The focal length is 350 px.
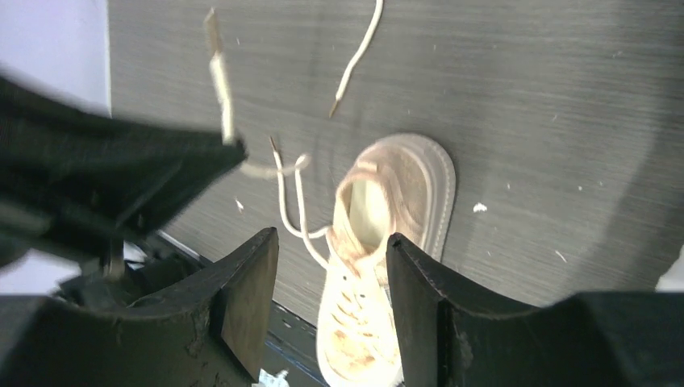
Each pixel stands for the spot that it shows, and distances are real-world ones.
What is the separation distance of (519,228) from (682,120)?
112 millimetres

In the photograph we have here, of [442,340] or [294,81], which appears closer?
[442,340]

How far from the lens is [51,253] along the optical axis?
169 millimetres

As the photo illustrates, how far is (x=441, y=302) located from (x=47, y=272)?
816mm

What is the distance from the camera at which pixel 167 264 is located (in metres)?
0.490

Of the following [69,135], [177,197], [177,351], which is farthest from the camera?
[177,197]

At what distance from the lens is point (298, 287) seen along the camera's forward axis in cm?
39.8

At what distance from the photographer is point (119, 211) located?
187mm

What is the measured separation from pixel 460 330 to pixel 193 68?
0.463 metres

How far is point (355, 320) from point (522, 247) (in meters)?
0.144

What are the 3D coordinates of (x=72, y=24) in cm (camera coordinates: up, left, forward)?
(27.6, 42.1, 54.9)

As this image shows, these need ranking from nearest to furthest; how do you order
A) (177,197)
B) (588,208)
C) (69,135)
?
(69,135) → (177,197) → (588,208)

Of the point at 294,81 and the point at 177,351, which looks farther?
the point at 294,81

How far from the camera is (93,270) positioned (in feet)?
0.604

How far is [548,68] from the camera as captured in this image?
23.5cm

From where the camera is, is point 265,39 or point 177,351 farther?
point 265,39

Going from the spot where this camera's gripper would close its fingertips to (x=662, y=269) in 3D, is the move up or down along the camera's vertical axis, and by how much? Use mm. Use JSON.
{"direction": "down", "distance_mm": 28}

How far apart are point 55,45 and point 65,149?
1.792ft

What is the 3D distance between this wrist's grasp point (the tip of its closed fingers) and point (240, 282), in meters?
0.061

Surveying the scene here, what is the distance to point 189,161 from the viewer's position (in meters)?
0.190

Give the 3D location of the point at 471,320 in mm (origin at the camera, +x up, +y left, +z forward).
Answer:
(-20, -22, 56)

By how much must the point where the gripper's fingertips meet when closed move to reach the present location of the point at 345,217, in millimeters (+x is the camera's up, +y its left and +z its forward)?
(3, -9, 115)

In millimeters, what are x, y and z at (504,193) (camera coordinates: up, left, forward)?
(4, -126, 263)

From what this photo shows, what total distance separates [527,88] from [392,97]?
104mm

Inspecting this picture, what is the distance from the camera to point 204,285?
0.088 metres

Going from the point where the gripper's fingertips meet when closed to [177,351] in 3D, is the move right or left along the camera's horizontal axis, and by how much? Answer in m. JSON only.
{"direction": "left", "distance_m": 0.023}

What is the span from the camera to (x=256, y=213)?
416 millimetres
